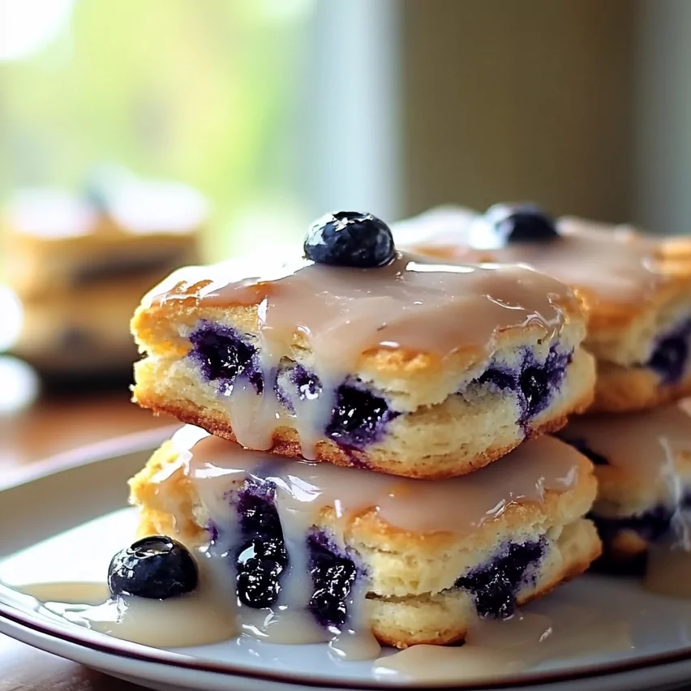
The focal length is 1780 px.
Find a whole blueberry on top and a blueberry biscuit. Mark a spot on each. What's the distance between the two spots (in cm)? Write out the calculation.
Whole blueberry on top: at (349, 240), depth ≈ 28.9 cm
Blueberry biscuit: at (373, 533), depth ≈ 27.2 cm
Offset across the image ≈ 4.7 cm
Depth offset = 28.9 - 27.2 = 1.7 cm
Straight-line distance = sqrt(offset across the image^2 + depth offset^2) = sqrt(4.7^2 + 1.7^2) = 5.0 cm
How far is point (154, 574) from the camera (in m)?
0.281
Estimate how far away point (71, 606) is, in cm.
28.4
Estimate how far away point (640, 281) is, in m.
0.329
